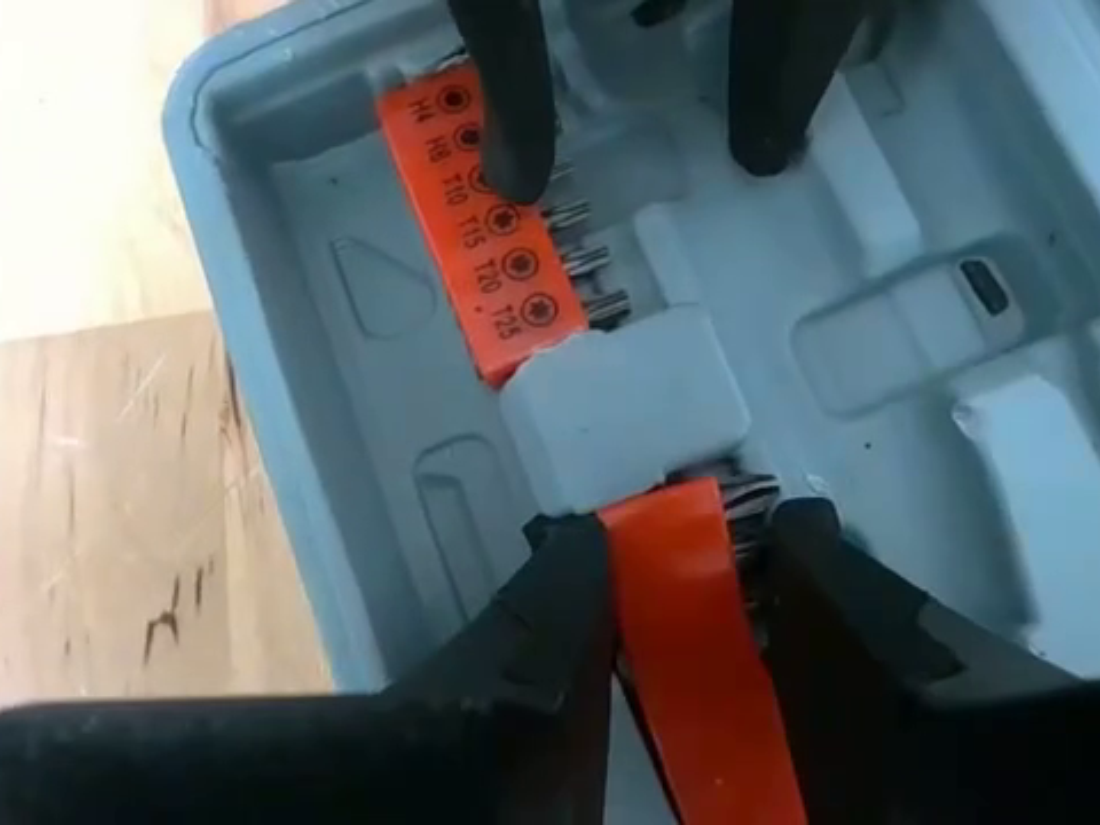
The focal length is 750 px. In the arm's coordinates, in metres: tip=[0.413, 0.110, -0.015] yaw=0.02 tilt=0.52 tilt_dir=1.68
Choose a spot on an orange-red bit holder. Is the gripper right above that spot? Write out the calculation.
Orange-red bit holder: pixel (704, 686)
Where the gripper would land: (692, 542)
Gap right in the image ≈ 0.000 m
Gap up in the image ≈ -0.016 m
Image right, in the arm's axes = (cos(yaw), sin(yaw)) = (cos(0.02), sin(0.02)) = (1.000, 0.020)
Image up, in the arm's axes = (-sin(yaw), cos(yaw)) = (-0.020, 1.000)
Move = gap right × image right + gap up × image up = 0.000 × (1.000, 0.020) + (-0.016) × (-0.020, 1.000) = (0.000, -0.016) m
Goal = tip + move = (0.413, 0.110) + (0.000, -0.016) = (0.413, 0.094) m
Distance to move = √(0.000² + (-0.016)²) = 0.016 m
Lined up (within 0.02 m)? 0.016 < 0.02, so yes
